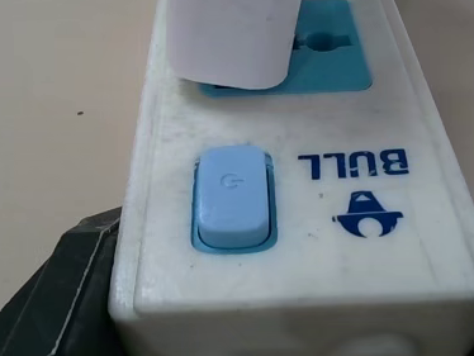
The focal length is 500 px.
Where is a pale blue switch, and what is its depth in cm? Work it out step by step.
Position in the image: (233, 219)
Edges: (196, 199), (268, 195)
Size in the image = √((268 - 196)² + (199 - 195)²) = 72 px
Actual size ≈ 1.1 cm
Distance from the camera = focal length × actual size / size in the image = 500 × 1.1 / 72 = 7.6 cm
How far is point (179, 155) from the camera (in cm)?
8.5
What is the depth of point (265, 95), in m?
0.094
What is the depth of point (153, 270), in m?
0.070
